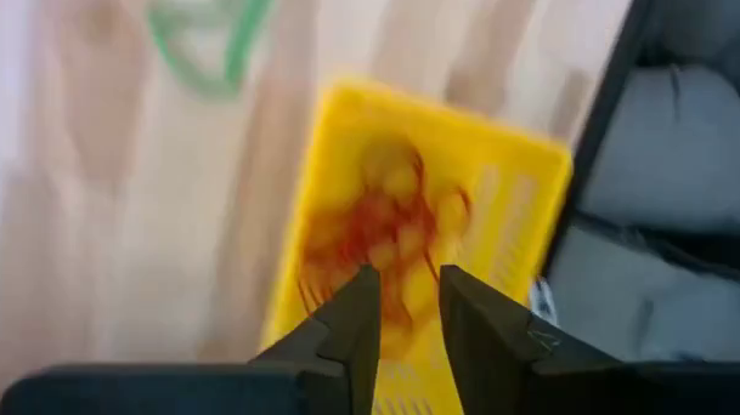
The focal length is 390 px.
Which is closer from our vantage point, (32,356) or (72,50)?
(72,50)

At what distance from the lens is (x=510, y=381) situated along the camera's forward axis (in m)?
0.06

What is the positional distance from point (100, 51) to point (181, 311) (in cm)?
12.2

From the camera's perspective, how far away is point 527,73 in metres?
0.22

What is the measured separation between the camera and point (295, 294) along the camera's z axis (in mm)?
208

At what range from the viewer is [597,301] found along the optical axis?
435 millimetres

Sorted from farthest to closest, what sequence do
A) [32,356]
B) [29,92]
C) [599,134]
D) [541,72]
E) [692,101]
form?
1. [692,101]
2. [599,134]
3. [541,72]
4. [32,356]
5. [29,92]

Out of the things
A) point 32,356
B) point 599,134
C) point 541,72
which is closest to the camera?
point 32,356

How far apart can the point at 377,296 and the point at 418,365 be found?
0.506ft

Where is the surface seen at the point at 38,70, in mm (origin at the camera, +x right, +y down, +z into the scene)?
(-130, -54, 155)

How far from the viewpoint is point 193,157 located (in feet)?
0.59

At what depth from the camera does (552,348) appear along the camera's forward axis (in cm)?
6.1

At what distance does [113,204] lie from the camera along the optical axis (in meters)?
0.18

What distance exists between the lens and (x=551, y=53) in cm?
21.9

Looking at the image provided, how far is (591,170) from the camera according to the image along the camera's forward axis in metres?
0.25

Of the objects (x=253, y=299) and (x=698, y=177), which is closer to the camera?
(x=253, y=299)

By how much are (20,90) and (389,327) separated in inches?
7.90

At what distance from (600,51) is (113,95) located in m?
0.26

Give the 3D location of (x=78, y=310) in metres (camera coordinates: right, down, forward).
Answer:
(-0.136, 0.048, 0.182)

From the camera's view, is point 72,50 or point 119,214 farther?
point 119,214

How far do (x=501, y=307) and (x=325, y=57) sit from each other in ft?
0.49

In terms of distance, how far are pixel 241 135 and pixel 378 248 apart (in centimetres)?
9.0

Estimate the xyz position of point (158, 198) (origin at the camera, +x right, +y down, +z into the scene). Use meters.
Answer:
(-0.096, -0.004, 0.180)
